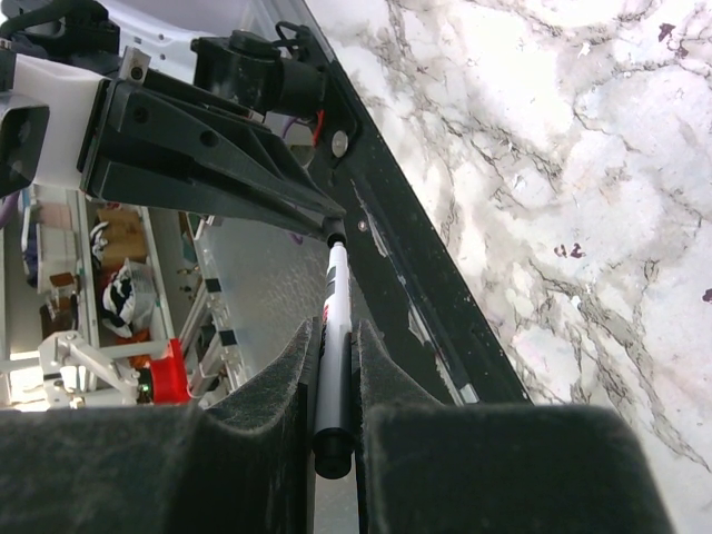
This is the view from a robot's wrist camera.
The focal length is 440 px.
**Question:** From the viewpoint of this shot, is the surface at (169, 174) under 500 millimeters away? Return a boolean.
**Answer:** True

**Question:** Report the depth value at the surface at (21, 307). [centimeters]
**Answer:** Roughly 201.6 centimeters

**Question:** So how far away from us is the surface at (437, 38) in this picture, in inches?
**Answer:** Roughly 15.1 inches

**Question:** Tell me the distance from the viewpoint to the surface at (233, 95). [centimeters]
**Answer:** Roughly 44.2 centimeters

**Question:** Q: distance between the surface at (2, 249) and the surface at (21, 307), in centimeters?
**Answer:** Roughly 29.4 centimeters

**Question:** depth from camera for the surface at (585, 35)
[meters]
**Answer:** Roughly 0.281 meters

